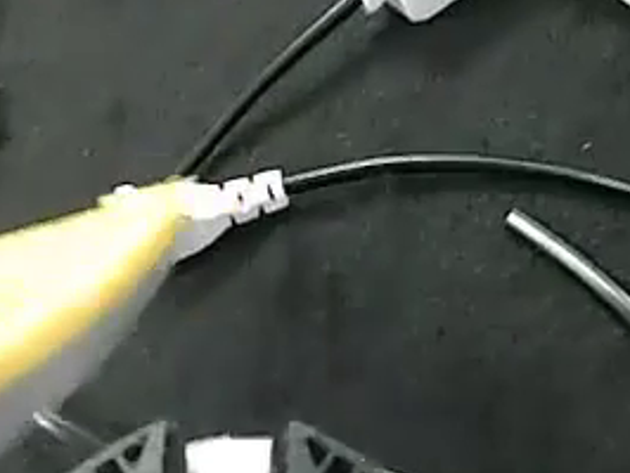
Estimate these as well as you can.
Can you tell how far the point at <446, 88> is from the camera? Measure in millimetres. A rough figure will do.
260 mm

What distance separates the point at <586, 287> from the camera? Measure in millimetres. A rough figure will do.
226 mm

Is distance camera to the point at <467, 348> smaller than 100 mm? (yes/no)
no

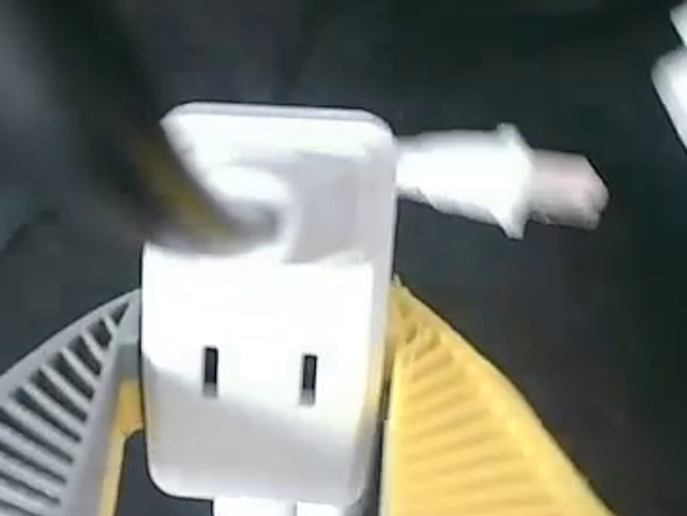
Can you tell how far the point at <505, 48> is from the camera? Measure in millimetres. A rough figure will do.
209 mm

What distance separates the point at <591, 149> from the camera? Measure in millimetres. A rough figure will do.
209 mm

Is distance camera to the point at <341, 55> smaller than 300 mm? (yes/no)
yes

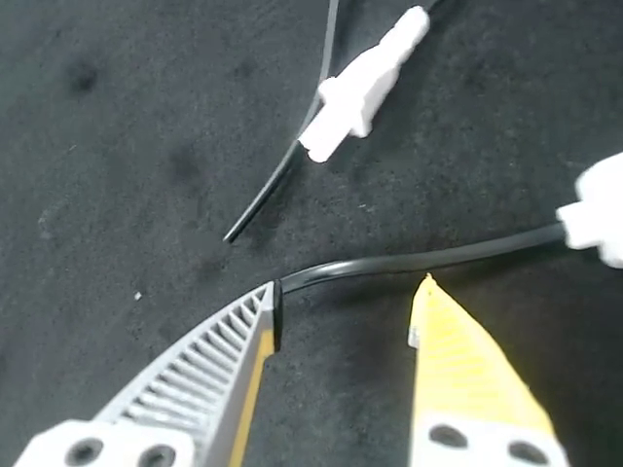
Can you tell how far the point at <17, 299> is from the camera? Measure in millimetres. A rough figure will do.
183 mm

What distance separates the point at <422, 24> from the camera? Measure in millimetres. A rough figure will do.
139 mm

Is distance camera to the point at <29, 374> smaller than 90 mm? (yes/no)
no

